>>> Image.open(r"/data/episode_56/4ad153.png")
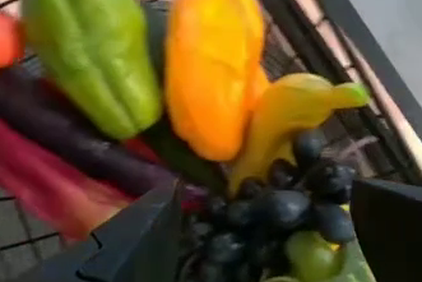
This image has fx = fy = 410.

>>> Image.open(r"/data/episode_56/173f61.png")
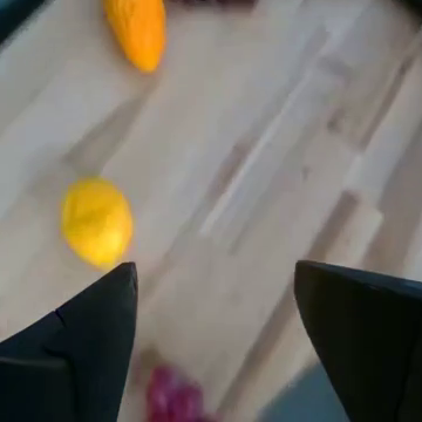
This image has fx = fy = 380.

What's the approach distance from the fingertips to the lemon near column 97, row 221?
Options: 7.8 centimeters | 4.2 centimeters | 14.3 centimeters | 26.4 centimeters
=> 14.3 centimeters
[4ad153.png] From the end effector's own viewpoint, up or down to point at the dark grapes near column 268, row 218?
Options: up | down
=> down
